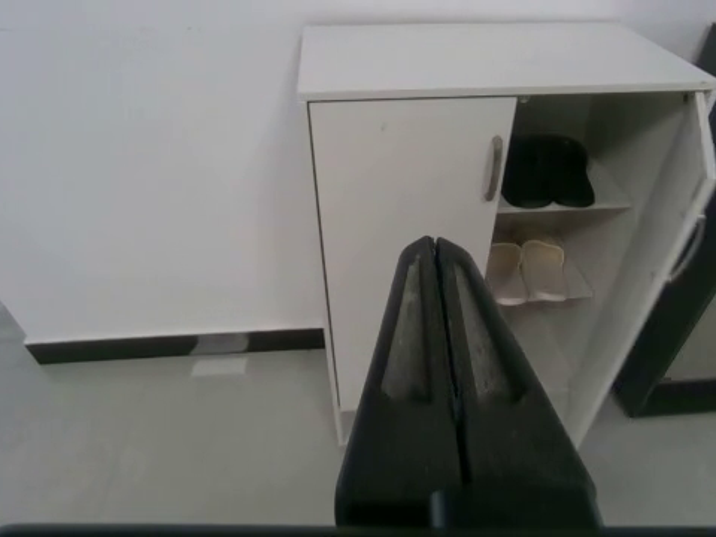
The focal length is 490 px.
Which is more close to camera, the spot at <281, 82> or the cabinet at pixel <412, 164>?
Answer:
The cabinet at pixel <412, 164>
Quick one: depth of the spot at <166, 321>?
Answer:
1101 millimetres
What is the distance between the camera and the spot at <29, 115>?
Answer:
792 millimetres
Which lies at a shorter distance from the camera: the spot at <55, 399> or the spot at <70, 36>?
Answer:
The spot at <70, 36>
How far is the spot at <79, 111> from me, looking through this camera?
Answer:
790 millimetres
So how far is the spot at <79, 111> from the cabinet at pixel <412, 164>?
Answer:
554 millimetres
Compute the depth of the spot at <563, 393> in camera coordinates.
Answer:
901 millimetres
